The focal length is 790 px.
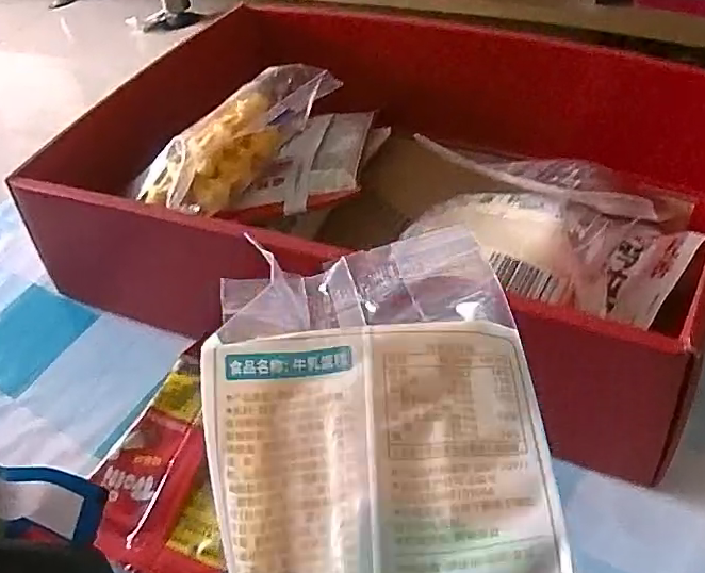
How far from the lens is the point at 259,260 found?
10.49 inches

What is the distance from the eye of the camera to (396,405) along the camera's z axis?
0.138 metres

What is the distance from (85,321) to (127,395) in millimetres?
55

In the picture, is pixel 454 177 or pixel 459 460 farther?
pixel 454 177

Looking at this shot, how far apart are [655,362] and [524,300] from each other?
0.136ft

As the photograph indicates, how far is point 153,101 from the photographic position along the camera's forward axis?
0.384 meters

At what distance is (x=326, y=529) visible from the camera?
12.4 centimetres

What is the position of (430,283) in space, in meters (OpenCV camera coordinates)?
(0.016, -0.001, 0.165)

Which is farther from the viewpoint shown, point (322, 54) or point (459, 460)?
point (322, 54)

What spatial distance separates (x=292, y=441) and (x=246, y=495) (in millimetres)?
13

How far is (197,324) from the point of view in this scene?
12.45 inches

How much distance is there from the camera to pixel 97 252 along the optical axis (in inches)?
12.47

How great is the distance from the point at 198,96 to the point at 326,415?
30.8cm

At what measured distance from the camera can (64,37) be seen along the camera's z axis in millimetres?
1345

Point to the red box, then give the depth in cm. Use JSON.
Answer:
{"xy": [613, 399], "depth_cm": 22.7}

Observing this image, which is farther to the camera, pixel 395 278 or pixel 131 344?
pixel 131 344

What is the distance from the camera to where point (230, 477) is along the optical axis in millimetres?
133

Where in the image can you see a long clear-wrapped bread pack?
(392, 516)

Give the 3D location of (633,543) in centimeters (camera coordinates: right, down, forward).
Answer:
(9.0, 8.1, 23.4)
